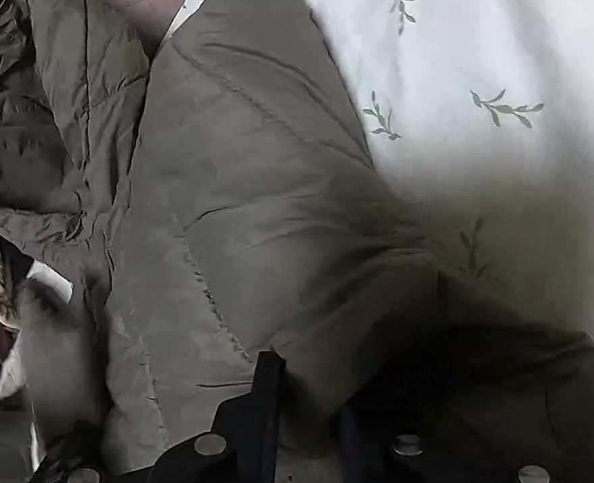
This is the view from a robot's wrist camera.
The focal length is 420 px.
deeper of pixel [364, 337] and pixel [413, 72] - pixel [413, 72]
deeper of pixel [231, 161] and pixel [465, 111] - pixel [231, 161]
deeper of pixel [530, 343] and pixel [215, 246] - pixel [215, 246]
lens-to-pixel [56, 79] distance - 26 cm
